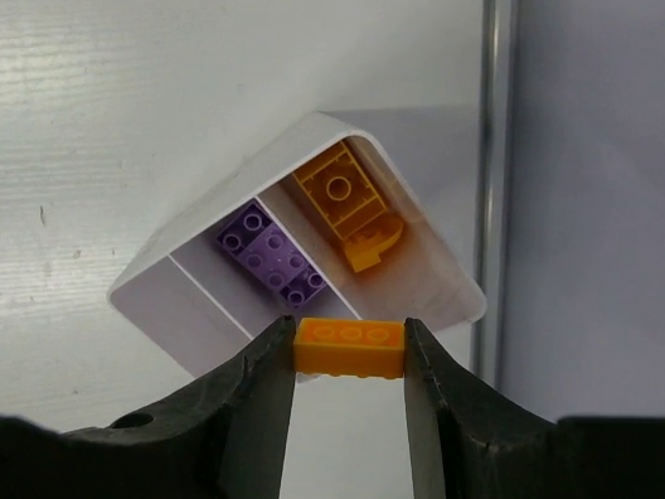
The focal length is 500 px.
Which is the closer of the two, pixel 338,320 or pixel 556,141? -> pixel 338,320
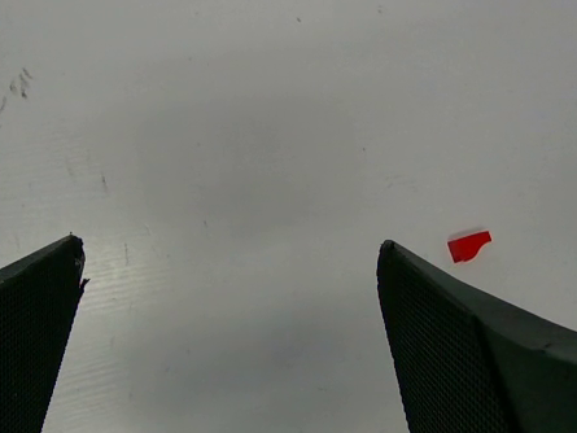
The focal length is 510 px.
Which is the closer of the two, pixel 537,323 or pixel 221,219? -> pixel 537,323
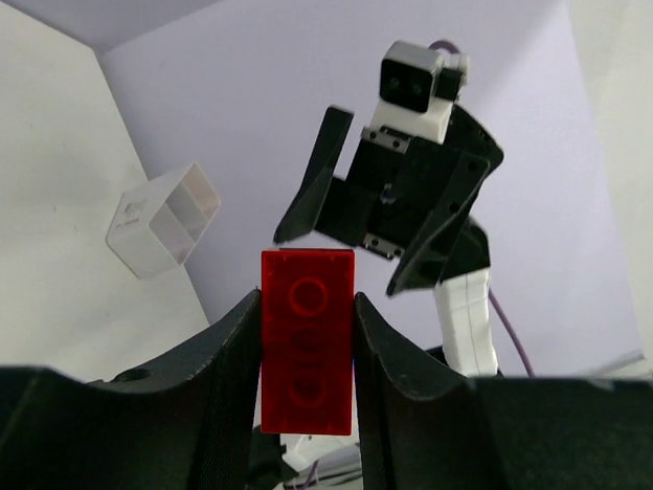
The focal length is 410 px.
Which is the closer of the two, pixel 335,309 or pixel 433,69? -> pixel 335,309
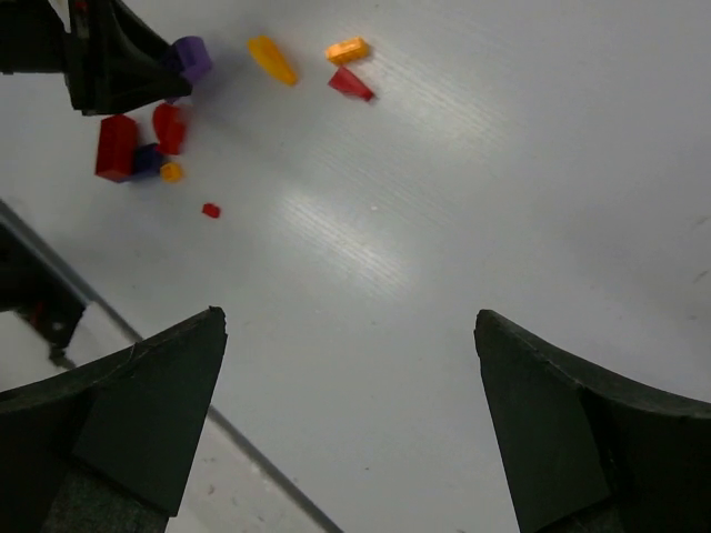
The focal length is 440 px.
Which is the closer of the two, pixel 623,478 or pixel 656,111? -> pixel 623,478
